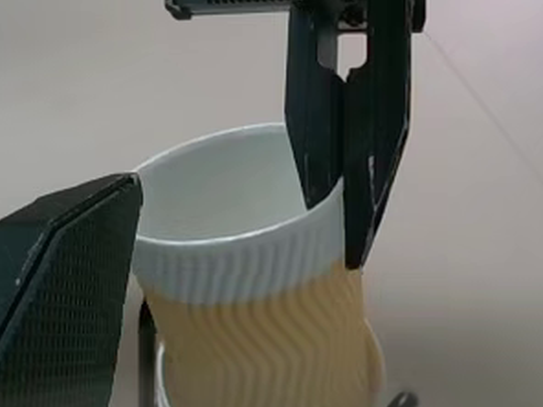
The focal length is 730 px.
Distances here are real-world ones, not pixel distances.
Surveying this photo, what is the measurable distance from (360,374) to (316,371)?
0.024 meters

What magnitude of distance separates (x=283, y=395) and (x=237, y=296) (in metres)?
0.042

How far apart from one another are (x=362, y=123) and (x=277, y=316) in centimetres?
5.2

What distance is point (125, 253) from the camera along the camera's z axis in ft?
0.322

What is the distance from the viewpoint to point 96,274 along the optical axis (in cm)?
8.7

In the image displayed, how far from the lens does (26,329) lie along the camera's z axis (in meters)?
0.070

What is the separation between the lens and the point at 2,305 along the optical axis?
0.069m

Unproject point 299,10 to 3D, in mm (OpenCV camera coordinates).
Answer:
(7, -49, 179)

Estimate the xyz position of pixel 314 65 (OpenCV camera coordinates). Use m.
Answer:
(0.011, -0.034, 0.176)

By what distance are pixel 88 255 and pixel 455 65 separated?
49.8cm

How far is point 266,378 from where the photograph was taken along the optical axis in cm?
19.8

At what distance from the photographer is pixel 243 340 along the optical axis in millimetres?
187

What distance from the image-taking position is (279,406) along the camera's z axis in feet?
0.674

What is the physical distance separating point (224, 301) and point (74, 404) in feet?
0.321

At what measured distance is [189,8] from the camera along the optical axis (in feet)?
0.655

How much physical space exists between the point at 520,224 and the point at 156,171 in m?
0.290

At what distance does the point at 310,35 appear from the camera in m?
0.177

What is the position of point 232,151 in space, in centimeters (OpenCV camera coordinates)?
(-1.1, -1.6, 21.8)
